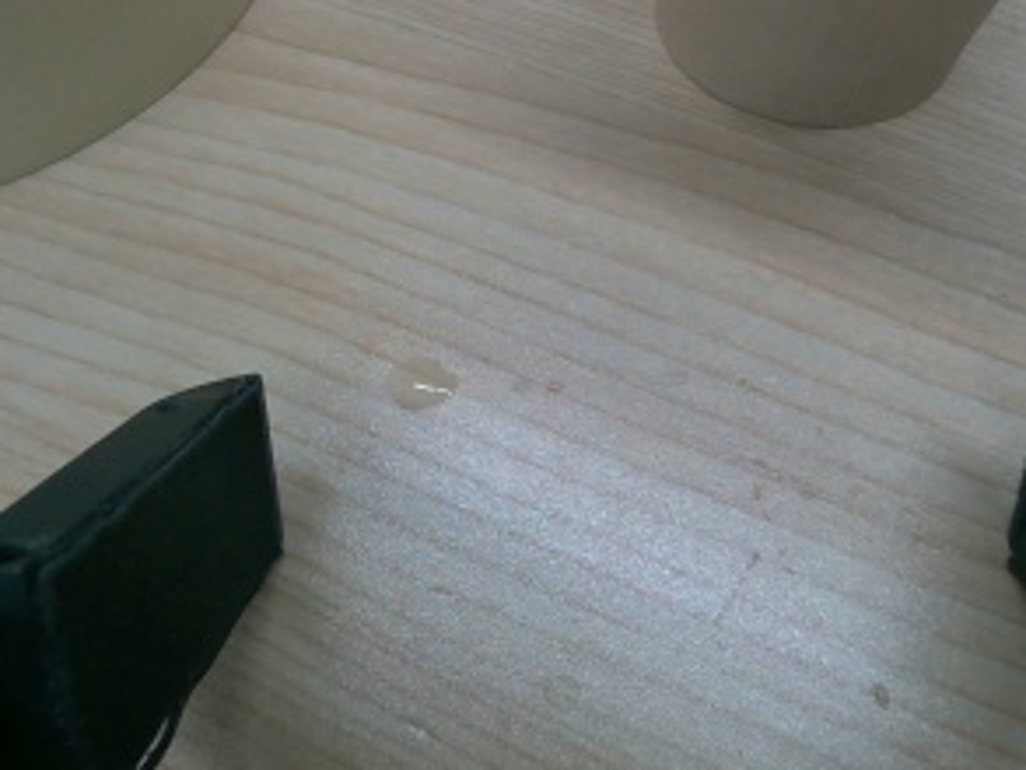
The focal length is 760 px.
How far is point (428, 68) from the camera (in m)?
0.14
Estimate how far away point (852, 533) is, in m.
0.10
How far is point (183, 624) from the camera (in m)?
0.07
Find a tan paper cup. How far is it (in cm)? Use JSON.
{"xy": [817, 22], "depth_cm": 10.8}
